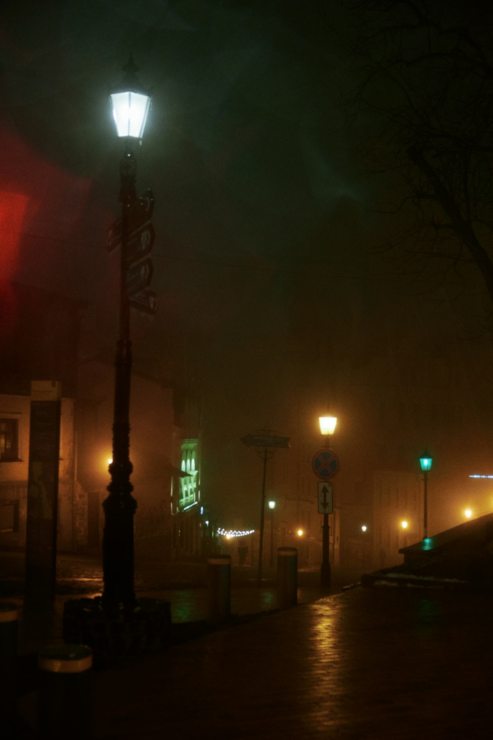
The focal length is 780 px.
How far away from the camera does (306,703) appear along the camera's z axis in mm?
5984

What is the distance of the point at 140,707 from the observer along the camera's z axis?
5.80 m

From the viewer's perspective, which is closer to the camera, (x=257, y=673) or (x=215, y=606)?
(x=257, y=673)

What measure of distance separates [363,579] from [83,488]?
65.9ft

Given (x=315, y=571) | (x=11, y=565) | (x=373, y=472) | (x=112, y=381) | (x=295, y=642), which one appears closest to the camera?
(x=295, y=642)

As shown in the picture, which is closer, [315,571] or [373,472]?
[315,571]

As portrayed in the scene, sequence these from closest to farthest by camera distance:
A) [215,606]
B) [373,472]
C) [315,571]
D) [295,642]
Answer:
1. [295,642]
2. [215,606]
3. [315,571]
4. [373,472]

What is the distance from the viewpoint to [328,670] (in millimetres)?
7047

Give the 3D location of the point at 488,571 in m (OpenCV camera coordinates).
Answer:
(4.12, 3.42, 13.23)

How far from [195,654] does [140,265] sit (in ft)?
13.7

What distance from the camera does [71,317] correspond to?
1318 inches

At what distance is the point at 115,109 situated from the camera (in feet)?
29.1

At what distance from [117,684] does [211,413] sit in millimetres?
52430

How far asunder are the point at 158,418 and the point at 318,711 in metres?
34.9

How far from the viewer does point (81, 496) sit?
31.2 m

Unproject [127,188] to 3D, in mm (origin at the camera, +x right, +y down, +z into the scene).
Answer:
(-1384, -2121, 9086)

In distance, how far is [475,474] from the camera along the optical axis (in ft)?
143

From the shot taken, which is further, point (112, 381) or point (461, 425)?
point (461, 425)

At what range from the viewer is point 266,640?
845 cm

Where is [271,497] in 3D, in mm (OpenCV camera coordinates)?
(1504, 7518, 46094)

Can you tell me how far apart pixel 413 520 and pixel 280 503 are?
36.5 ft

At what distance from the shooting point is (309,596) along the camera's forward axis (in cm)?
1565

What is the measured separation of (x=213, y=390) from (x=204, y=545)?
12614 millimetres
